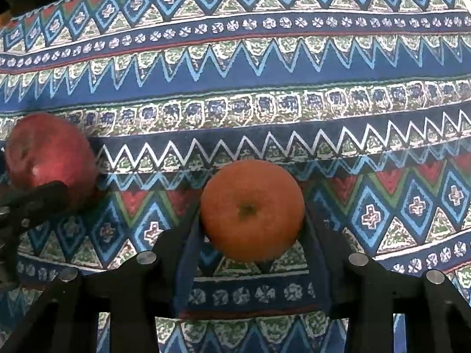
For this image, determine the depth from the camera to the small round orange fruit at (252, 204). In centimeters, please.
That's 9.1 cm.
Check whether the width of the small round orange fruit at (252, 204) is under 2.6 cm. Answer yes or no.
no
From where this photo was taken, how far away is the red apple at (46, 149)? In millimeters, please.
Depth: 126 mm.
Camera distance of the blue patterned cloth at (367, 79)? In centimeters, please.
Its depth is about 19.7 cm.
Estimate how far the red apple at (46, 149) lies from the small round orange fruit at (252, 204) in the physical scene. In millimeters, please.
About 129 mm.
